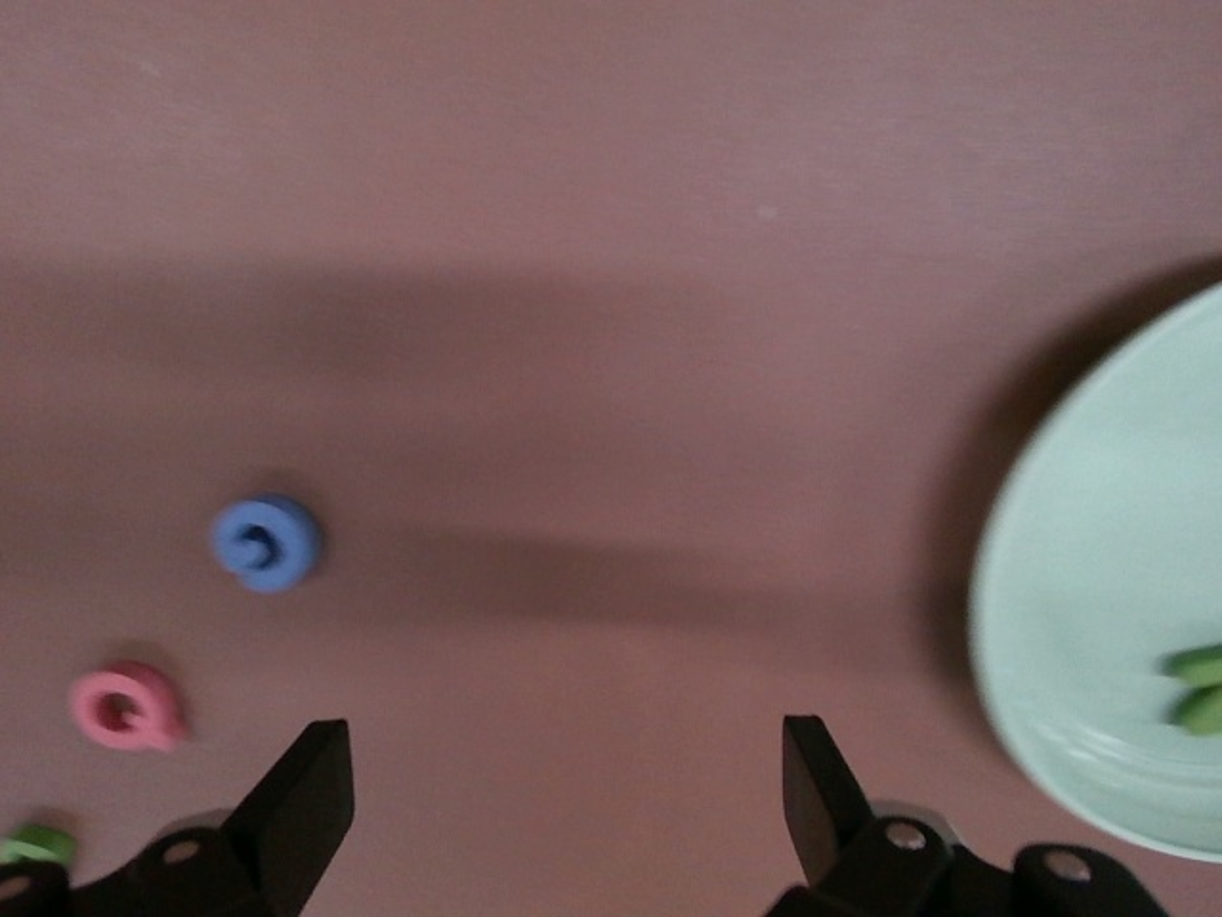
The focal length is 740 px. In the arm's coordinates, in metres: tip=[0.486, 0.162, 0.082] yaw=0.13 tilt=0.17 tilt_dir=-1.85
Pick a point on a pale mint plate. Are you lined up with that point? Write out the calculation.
Pale mint plate: pixel (1096, 583)
Spot straight below the gripper: (598, 570)
Offset right in the image: about 0.161 m
Offset up in the image: about -0.001 m
Image right, in the arm's axes = (cos(yaw), sin(yaw)) = (cos(0.13), sin(0.13)) = (0.992, 0.130)
Image up, in the arm's axes = (-sin(yaw), cos(yaw)) = (-0.130, 0.992)
Move = offset right * image right + offset up * image up = 0.161 * (0.992, 0.130) + (-0.001) * (-0.130, 0.992) = (0.160, 0.020) m
Target = tip + move = (0.486, 0.162) + (0.160, 0.020) = (0.646, 0.182) m
Distance to move = sqrt(0.160^2 + 0.020^2) = 0.161 m
Lined up (within 0.02 m)? 0.161 >= 0.02, so no
